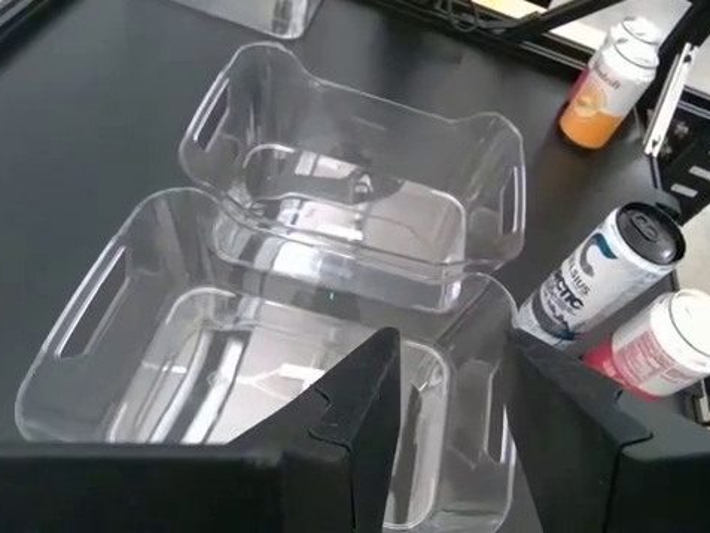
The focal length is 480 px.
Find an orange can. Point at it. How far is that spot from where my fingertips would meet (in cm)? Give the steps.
Where the fingertips would meet: at (456, 354), depth ≈ 11.0 cm
Orange can: at (621, 76), depth ≈ 54.4 cm
Ahead = object depth - fingertip depth = 54.4 - 11.0 = 43.4 cm
Right of the fingertips ≈ 22.8 cm
Down from the fingertips ≈ -23.9 cm
Straight-line distance = sqrt(ahead^2 + right^2 + down^2) = sqrt(43.4^2 + 22.8^2 + (-23.9)^2) = 54.5 cm
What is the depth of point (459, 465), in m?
0.361
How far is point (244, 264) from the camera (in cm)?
38.6
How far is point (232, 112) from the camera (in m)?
0.376
